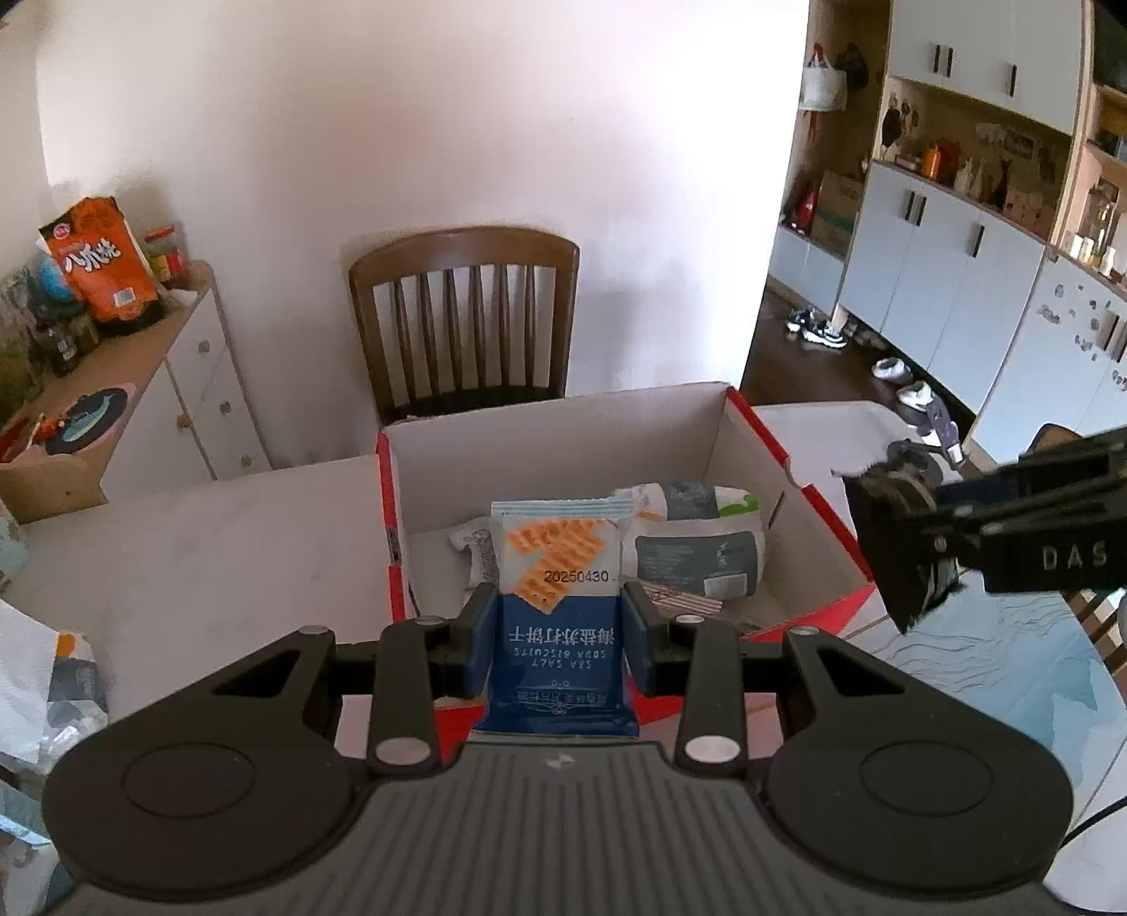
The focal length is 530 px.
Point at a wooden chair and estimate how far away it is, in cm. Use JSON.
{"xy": [465, 318], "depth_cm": 107.8}
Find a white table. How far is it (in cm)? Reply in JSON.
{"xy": [177, 536], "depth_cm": 39.8}
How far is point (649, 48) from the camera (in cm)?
78.1
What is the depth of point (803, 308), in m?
2.530
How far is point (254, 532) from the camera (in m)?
0.413
